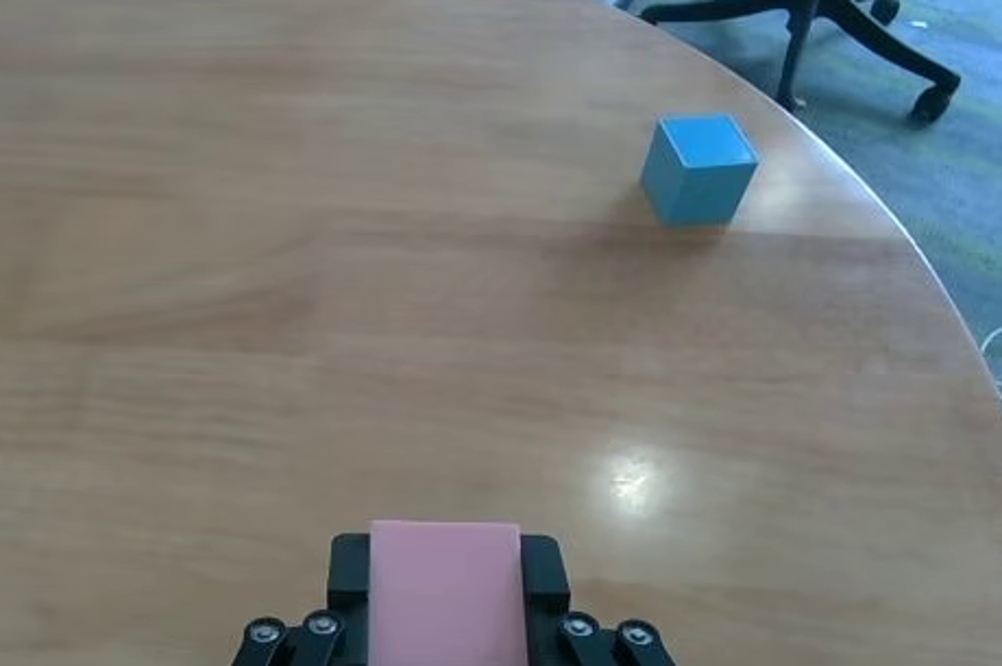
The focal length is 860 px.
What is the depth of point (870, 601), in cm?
24.4
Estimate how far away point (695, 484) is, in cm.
26.7
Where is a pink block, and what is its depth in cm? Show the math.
Pixel: (447, 617)
Opposite edges: (369, 599), (521, 599)
Span in the image = 521 - 369 = 152 px
Physical span ≈ 2.8 cm
Depth = focal length * physical span / span in the image = 860 * 2.8 / 152 = 15.8 cm
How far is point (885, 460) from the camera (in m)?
0.27
